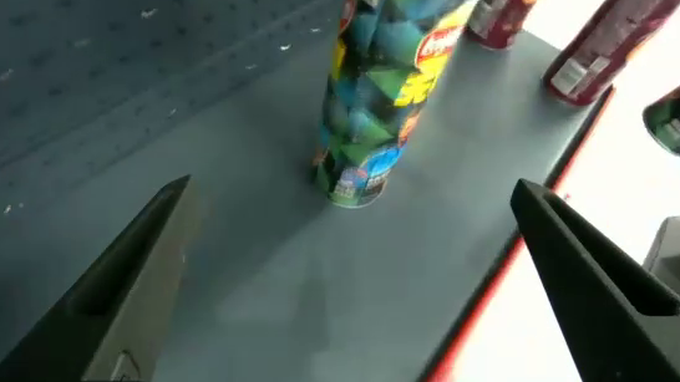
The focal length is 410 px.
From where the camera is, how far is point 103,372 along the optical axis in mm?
68

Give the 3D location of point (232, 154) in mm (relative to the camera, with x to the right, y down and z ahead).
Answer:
(-95, -31, 357)

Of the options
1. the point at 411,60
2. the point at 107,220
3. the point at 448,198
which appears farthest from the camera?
the point at 448,198

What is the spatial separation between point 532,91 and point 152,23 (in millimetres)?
412

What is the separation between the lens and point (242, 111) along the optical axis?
1.273 ft

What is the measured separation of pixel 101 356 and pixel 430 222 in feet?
1.011

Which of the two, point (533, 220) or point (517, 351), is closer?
point (533, 220)

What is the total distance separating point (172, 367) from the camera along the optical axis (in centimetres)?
25.0

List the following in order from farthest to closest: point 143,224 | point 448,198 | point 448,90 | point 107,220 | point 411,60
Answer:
point 448,90 > point 448,198 > point 107,220 > point 411,60 > point 143,224

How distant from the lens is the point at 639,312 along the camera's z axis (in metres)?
0.085

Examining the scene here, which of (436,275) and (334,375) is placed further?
(436,275)

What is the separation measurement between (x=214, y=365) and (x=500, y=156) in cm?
32.5

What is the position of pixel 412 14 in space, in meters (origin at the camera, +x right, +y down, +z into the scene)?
(0.037, -0.090, 0.212)

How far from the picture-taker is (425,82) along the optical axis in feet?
0.825

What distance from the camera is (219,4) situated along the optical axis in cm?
32.3

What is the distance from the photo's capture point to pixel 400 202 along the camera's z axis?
0.359m

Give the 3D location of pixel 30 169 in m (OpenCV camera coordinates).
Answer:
(-0.212, -0.015, 0.270)

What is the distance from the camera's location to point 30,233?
0.931ft

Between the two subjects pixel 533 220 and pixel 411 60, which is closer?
pixel 533 220

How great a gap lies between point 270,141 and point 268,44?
100 mm

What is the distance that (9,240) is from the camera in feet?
0.912

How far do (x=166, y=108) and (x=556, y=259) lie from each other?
320 millimetres

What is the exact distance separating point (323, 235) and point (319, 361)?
0.098 m
